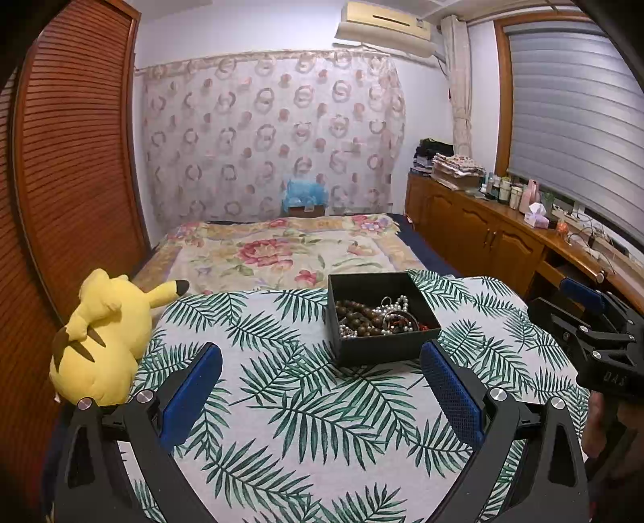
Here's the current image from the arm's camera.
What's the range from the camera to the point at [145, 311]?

Close to 55.5 cm.

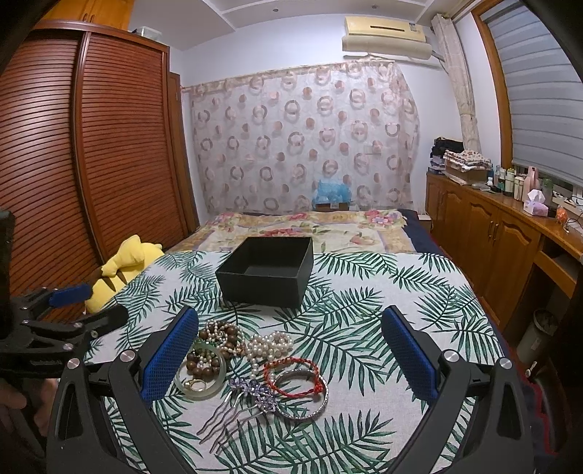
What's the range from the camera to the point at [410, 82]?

Close to 152.4 cm.

